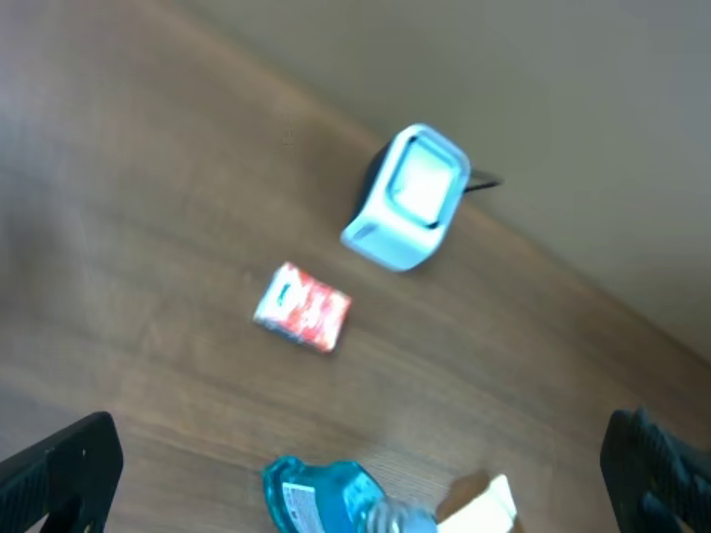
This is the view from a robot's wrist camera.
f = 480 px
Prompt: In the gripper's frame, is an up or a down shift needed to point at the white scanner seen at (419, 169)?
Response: down

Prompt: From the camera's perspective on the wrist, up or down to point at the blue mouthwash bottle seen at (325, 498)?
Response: down

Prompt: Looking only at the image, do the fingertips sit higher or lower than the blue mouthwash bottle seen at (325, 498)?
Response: higher

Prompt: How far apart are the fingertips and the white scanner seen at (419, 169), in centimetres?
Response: roughly 41.5 centimeters

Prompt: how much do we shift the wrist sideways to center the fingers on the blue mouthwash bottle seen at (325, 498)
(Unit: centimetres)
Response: 2.4 centimeters to the left

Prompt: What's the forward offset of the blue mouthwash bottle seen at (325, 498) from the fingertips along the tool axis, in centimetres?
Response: roughly 13.2 centimeters

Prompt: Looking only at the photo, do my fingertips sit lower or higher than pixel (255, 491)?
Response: higher

